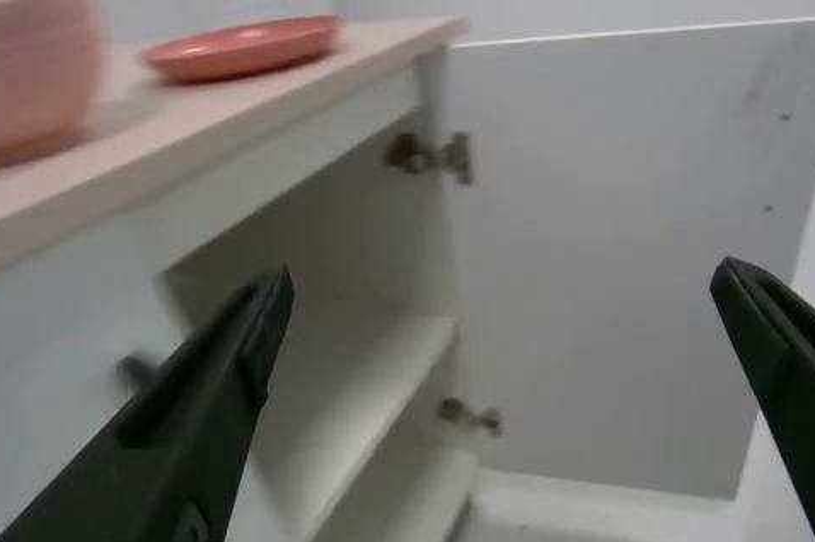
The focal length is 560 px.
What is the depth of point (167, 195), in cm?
33.3
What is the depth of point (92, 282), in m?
0.301
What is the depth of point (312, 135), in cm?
44.5
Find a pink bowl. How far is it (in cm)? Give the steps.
Location: (307, 40)
Opposite edges: (156, 68), (339, 31)
Apparent size = √((339 − 156)² + (68 − 31)²) = 187 px
True size ≈ 15.2 cm
Distance from the camera = focal length × true size ÷ apparent size = 560 × 15.2 ÷ 187 = 45.5 cm
